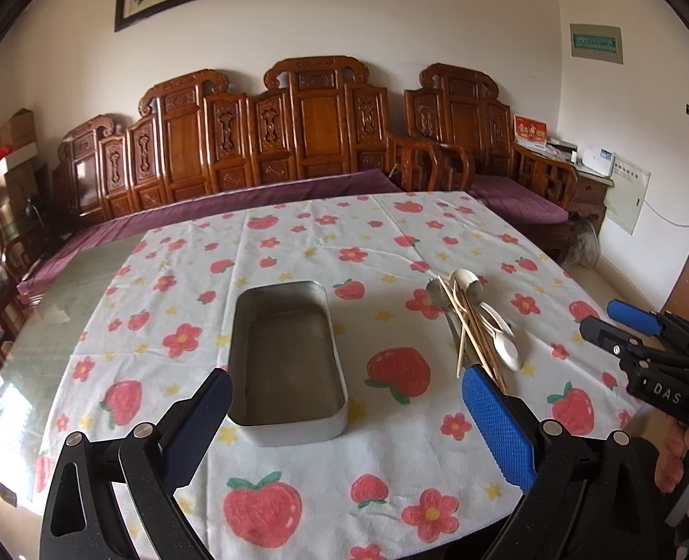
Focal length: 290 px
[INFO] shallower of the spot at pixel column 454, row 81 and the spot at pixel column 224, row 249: the spot at pixel column 224, row 249
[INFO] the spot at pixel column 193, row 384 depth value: 31.7 cm
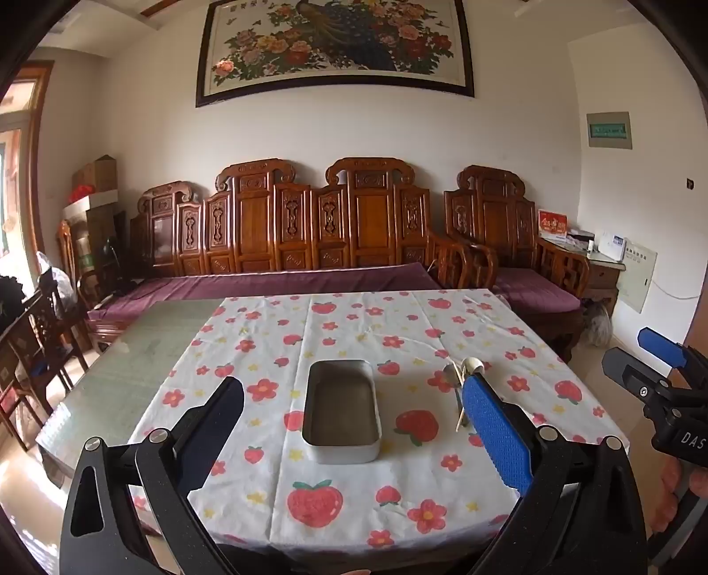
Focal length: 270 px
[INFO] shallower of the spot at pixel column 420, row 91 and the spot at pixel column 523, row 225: the spot at pixel column 420, row 91
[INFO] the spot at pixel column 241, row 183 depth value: 145.2 cm
